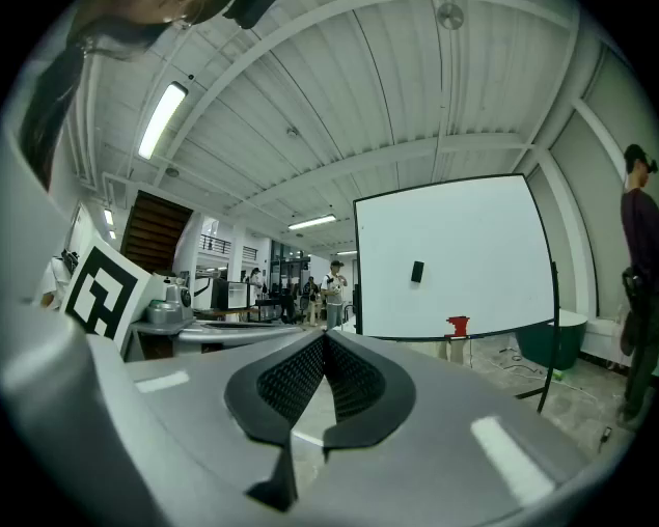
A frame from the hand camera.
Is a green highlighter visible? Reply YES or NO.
NO.
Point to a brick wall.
I can't find the brick wall in this picture.
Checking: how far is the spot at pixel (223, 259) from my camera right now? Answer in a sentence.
The distance between the lens and the spot at pixel (223, 259) is 3.75 m.
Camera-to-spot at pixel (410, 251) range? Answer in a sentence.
Seen from the camera, the spot at pixel (410, 251) lies at a depth of 0.77 m.
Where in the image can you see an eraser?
(417, 271)
